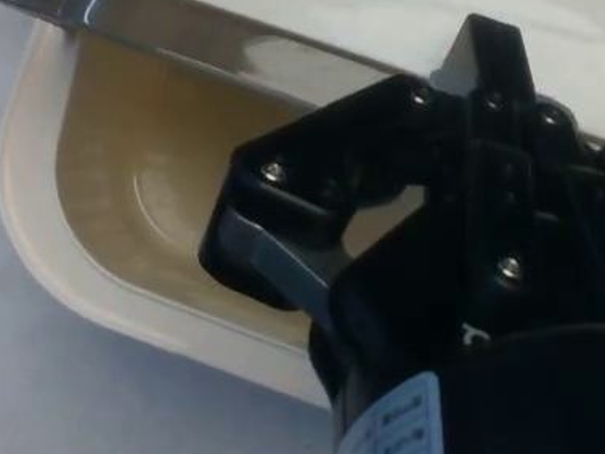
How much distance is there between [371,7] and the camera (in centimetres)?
26.9

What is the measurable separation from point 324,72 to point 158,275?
7.52 inches

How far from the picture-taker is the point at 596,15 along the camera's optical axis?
10.79 inches

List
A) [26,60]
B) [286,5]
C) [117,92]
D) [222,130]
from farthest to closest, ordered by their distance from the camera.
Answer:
[222,130], [117,92], [26,60], [286,5]

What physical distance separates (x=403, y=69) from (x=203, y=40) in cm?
5.8

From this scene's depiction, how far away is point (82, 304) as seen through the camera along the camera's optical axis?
39.9cm

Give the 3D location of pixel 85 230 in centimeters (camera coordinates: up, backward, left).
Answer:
(-0.1, -41.6, 9.1)

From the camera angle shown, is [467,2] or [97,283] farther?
[97,283]

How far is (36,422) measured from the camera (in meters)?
0.541

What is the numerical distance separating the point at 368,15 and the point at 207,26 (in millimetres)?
46

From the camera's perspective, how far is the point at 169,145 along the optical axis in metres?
0.529

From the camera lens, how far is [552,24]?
0.277 m

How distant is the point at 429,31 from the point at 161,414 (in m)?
0.327

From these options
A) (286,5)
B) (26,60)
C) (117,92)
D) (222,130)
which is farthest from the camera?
(222,130)

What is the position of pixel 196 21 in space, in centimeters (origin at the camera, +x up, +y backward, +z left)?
(5.8, -27.7, 3.0)

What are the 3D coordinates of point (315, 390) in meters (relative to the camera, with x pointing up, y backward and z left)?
(-0.066, -0.394, -0.005)

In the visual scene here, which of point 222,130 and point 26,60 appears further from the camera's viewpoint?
point 222,130

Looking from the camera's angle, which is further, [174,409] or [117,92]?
[174,409]

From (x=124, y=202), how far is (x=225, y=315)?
0.124 metres

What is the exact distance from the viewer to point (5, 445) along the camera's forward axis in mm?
543

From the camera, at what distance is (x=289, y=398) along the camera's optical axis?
528 millimetres

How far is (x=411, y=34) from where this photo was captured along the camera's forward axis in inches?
10.58

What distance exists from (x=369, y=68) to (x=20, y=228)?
0.188 meters
